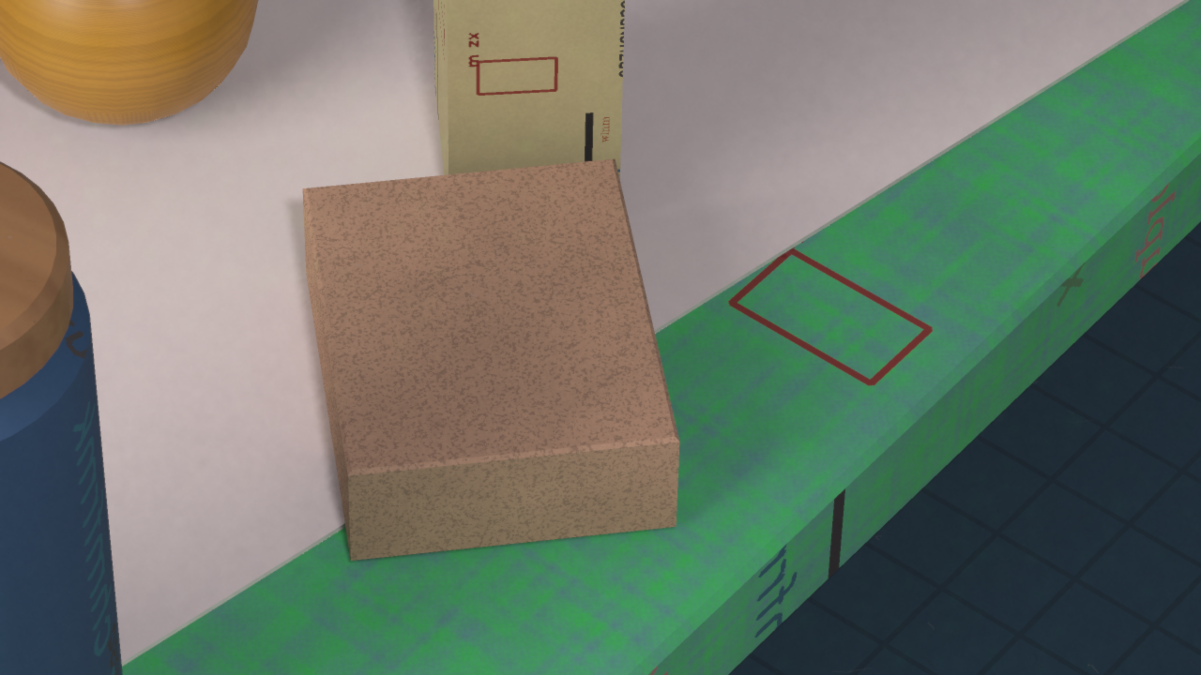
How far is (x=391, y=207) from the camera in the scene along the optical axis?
3.108 feet

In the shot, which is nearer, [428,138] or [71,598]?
[71,598]

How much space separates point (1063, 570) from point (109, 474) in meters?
1.23

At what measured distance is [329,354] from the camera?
3.013 feet

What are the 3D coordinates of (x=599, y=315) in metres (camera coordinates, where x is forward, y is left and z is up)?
(0.926, 0.000, 0.004)

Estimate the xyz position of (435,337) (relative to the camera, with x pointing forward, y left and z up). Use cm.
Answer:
(92.1, 3.3, 0.0)

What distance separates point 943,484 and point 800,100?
45.45 inches

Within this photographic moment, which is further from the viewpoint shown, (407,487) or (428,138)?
(428,138)

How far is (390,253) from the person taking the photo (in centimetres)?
93.8

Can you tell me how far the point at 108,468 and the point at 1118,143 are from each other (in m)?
0.24

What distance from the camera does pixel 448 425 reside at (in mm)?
904

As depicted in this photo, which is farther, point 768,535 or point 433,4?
point 433,4

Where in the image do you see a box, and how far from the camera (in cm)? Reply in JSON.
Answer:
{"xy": [488, 360], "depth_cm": 91.7}

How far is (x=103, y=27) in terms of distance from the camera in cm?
96.4

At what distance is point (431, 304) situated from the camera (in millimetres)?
928

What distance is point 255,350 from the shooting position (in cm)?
95.5

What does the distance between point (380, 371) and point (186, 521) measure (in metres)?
0.05

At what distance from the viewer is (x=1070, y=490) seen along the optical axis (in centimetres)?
215.2
